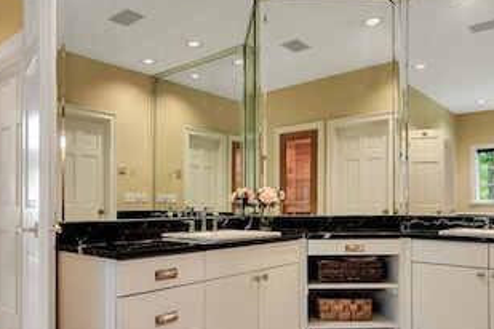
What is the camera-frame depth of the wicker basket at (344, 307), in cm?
282.8
